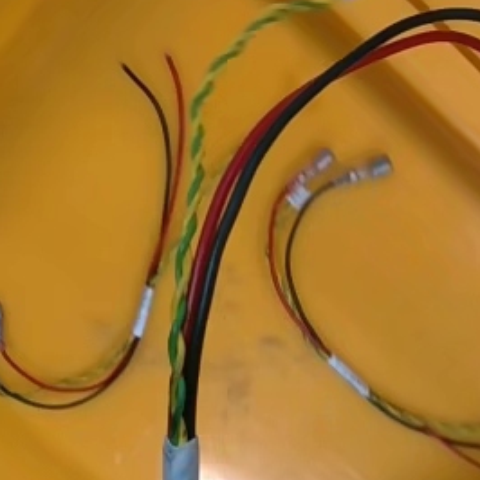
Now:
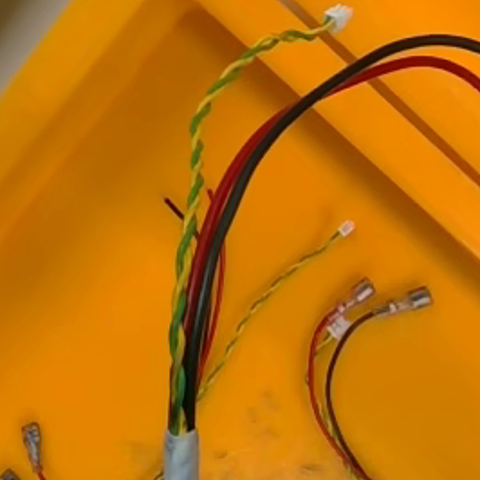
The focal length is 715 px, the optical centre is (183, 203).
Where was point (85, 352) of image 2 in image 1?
[45, 227]
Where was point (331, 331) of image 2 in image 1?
[291, 200]
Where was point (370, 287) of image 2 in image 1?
[330, 156]
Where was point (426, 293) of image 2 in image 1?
[387, 160]
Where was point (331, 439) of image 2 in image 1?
[290, 311]
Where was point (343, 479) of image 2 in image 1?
[302, 351]
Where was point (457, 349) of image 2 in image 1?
[416, 218]
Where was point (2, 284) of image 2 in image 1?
out of view
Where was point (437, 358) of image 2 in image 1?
[396, 228]
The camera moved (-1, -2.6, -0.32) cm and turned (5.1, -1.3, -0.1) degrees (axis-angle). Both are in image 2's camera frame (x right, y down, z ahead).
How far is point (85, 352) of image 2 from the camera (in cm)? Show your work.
Match in image 1: (45, 227)
Lens distortion: small
Without the rotation = (45, 227) rotated by (-5.1, 1.3, 0.1) degrees = (61, 291)
Shift in y = 291 − 352 = -61 px
Pixels from centre = 291 − 203 = 88 px
Depth = (focal length × move down − pixels from centre × move ahead) / shift = (715 × (-2.6) − 88 × (-0.32)) / (-61) = (-1859 − (-28.16)) / (-61) = -1830.84 / (-61) = 30.0 cm
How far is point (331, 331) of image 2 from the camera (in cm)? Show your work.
Match in image 1: (291, 200)
Lens distortion: small
Without the rotation = (291, 200) rotated by (-5.1, 1.3, 0.1) degrees = (308, 264)
Shift in y = 264 − 331 = -67 px
Pixels from centre = 264 − 203 = 61 px
Depth = (focal length × move down − pixels from centre × move ahead) / shift = (715 × (-2.6) − 61 × (-0.32)) / (-67) = (-1859 − (-19.52)) / (-67) = -1839.48 / (-67) = 27.5 cm
